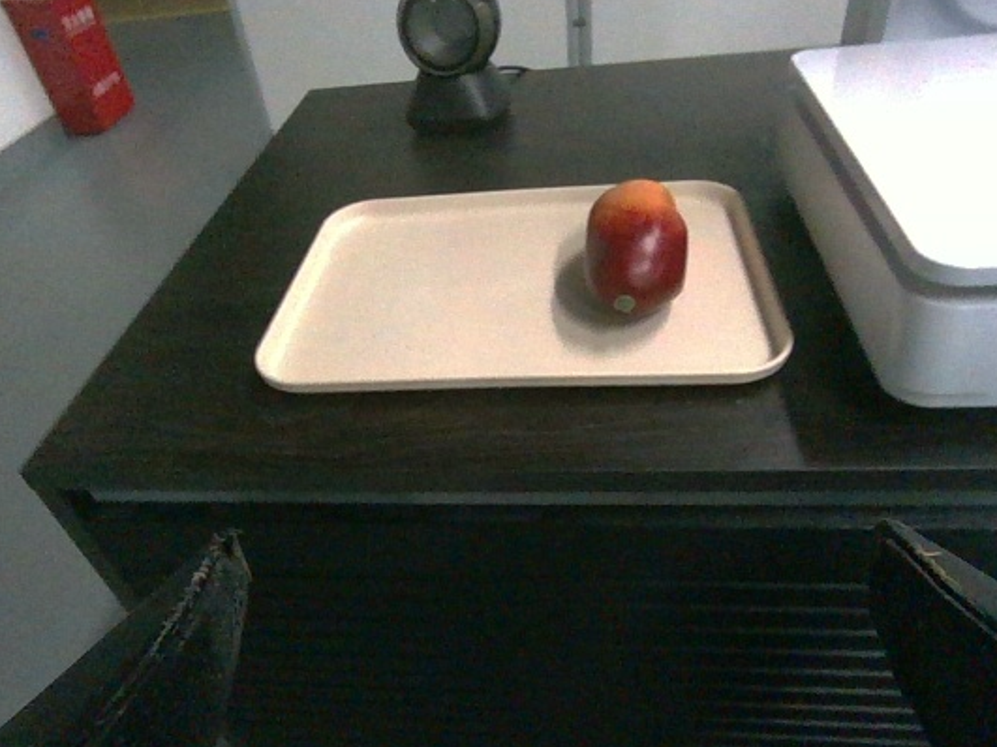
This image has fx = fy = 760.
Determine the axial distance between the fingertips and the flat beige rectangular tray near x=429, y=291. Give it in cm.
=> 39.5
Is the flat beige rectangular tray near x=429, y=291 left or right of the gripper, and by how much in cm? Positive means right.
=> -4.3
